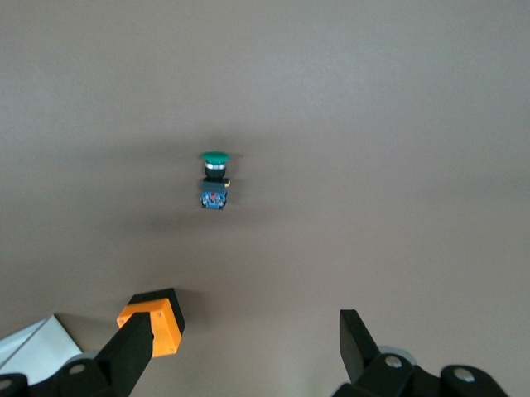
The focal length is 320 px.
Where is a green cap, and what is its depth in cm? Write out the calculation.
Position in the image: (214, 157)
Edge pixels: (203, 157), (229, 157)
Apparent size = 229 - 203 = 26 px
Physical size ≈ 3.6 cm
Distance from the camera = focal length × physical size / apparent size = 320 × 3.6 / 26 = 44.3 cm
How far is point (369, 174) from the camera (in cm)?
47.3
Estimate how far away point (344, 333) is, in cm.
14.0
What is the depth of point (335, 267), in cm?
51.6
